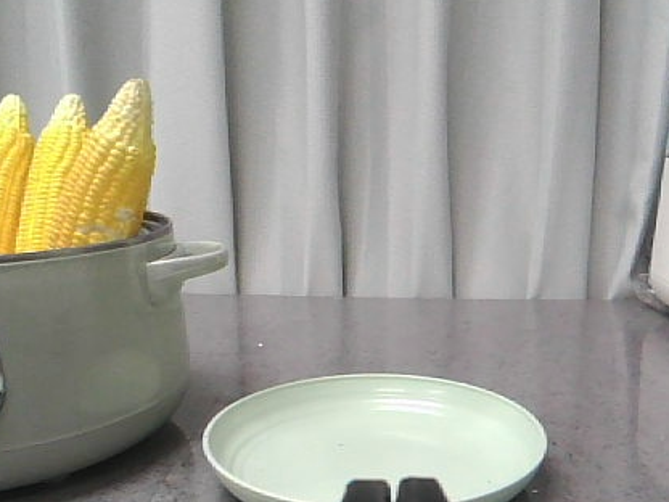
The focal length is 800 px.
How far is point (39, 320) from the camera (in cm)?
40.6
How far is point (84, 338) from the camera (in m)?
0.424
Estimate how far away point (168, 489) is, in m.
0.451
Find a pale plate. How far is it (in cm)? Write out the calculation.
Location: (287, 448)
Edge pixels: (208, 458), (546, 440)
Apparent size = √((546 − 208)² + (458 − 440)²) = 338 px
Actual size ≈ 18.9 cm
Distance = focal length × actual size ÷ apparent size = 800 × 18.9 ÷ 338 = 44.7 cm
